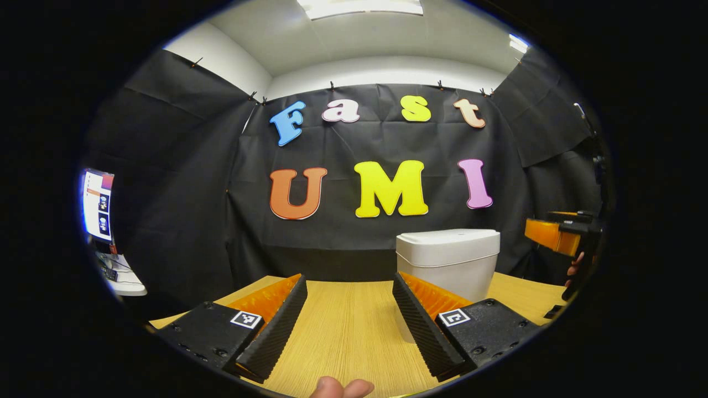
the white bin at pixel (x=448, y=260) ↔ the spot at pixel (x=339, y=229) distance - 24.0 inches.
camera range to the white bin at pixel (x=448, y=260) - 9.5 inches.
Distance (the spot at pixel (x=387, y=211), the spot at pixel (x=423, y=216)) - 7.1 inches.
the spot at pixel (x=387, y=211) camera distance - 32.4 inches.
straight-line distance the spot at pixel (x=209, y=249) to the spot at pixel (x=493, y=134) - 68.7 inches.
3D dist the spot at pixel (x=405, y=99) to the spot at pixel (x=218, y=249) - 56.7 inches.
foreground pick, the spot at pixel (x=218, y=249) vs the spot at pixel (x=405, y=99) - The spot at pixel (x=218, y=249).
